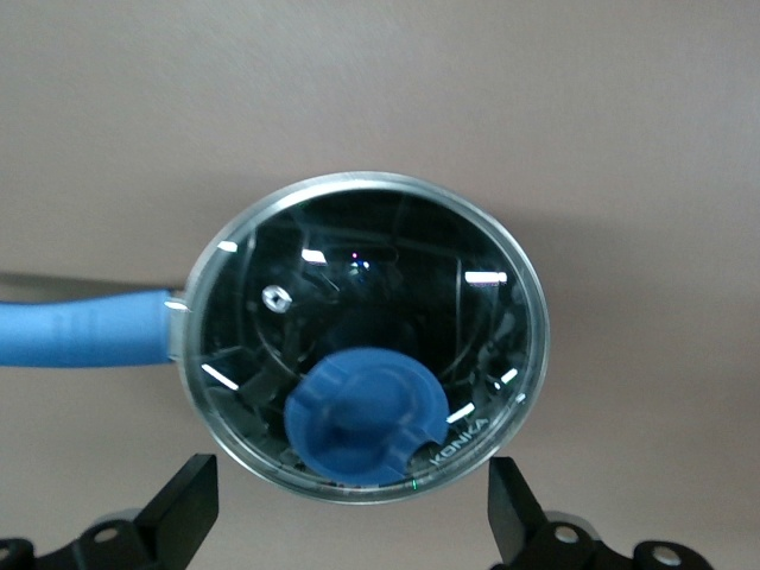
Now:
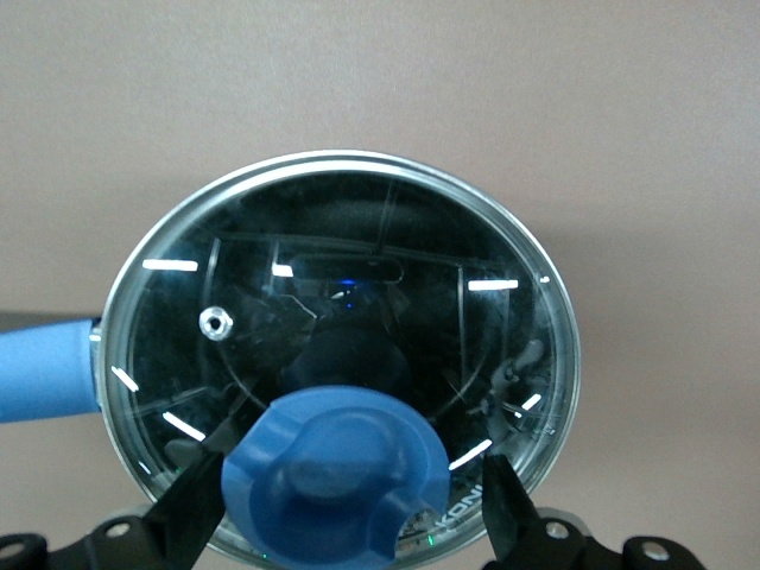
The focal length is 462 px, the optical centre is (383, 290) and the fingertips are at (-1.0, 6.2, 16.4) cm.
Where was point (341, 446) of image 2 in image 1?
[371, 392]
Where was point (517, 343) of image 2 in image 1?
[500, 324]
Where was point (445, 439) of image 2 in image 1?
[447, 393]
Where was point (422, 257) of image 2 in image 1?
[428, 249]
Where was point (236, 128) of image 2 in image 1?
[280, 135]
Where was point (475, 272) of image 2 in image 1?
[471, 265]
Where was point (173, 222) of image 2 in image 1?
[246, 220]
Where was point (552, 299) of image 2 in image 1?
[531, 295]
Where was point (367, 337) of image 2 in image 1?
[387, 314]
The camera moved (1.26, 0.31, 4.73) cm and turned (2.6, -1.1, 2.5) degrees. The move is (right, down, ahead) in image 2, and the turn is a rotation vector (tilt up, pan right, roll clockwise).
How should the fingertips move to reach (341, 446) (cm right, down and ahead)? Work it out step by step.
In image 1: (371, 392)
Lens distortion: small
Without the rotation = (371, 392) rotated by (-2.6, 1.1, -2.5) degrees = (385, 414)
Disparity in x = 385 - 341 = 44 px
Pixels from centre = 385 - 383 = 2 px
Depth = (focal length * move right - pixels from centre * move ahead) / disparity = (462 * 1.26 - 2 * 4.73) / 44 = (582.12 - 9.46) / 44 = 572.66 / 44 = 13.0 cm
Right of the camera = (x - centre x) * depth / focal length = (341 - 383) * 13.0 / 462 = -1.2 cm
Down from the camera = (y - centre y) * depth / focal length = (446 - 290) * 13.0 / 462 = 4.4 cm
From the fingertips = (right, down, depth) - fingertips = (-1.2, 4.4, 13.0) - (-1.0, 6.2, 16.4) = (-0.2, -1.8, -3.4) cm
Would closing now pinch that exact spot? no
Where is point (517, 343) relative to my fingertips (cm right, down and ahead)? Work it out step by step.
In image 1: (500, 324)
Lens distortion: small
Without the rotation = (500, 324) rotated by (-2.6, 1.1, -2.5) degrees = (512, 340)
Disparity in x = 512 - 517 = -5 px, too small to triangulate
Depth by eye ≈ 16.9 cm
Right of the camera = (x - centre x) * depth / focal length = (517 - 383) * 16.9 / 462 = 4.9 cm
Down from the camera = (y - centre y) * depth / focal length = (343 - 290) * 16.9 / 462 = 1.9 cm
From the fingertips = (right, down, depth) - fingertips = (4.9, 1.9, 16.9) - (-1.0, 6.2, 16.4) = (5.9, -4.3, 0.5) cm
Would closing now pinch that exact spot? no
